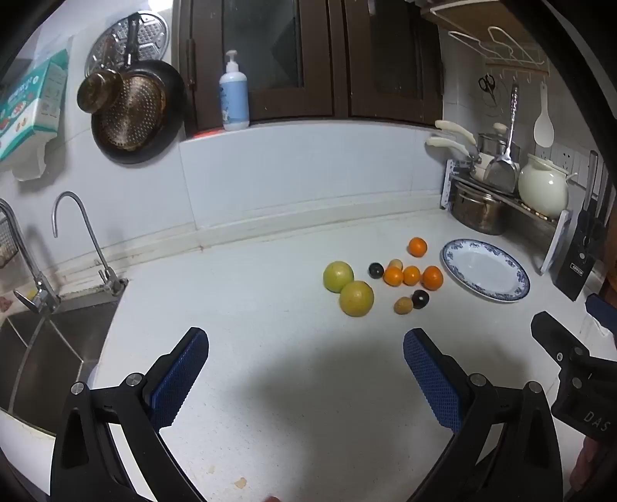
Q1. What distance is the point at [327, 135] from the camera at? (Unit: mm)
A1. The camera sees the point at [327, 135] at a depth of 474 mm.

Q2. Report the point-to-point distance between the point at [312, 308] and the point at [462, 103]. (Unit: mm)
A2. Measured point to point, the point at [312, 308] and the point at [462, 103] are 747 mm apart.

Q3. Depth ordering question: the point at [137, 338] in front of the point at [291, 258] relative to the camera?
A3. Yes

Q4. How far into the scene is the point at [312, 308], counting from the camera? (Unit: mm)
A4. The estimated depth of the point at [312, 308] from the camera is 345 mm.

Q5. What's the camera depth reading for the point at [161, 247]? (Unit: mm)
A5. The point at [161, 247] lies at roughly 476 mm from the camera.

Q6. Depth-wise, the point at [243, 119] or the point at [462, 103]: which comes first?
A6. The point at [243, 119] and the point at [462, 103] differ in depth, and the closer of them is the point at [243, 119].

